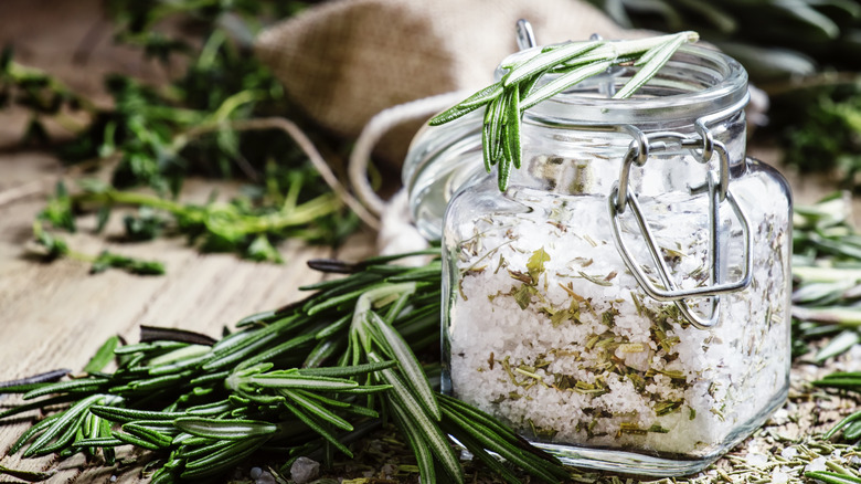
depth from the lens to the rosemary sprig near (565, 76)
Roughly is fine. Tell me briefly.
About 229 millimeters from the camera.
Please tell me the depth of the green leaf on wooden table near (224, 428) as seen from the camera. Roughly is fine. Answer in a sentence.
That's 234 millimeters.
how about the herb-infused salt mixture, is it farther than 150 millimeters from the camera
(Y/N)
Y
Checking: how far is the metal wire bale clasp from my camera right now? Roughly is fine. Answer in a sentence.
Its depth is about 224 millimeters.
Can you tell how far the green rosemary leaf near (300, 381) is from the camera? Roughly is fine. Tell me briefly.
Depth: 238 millimeters.
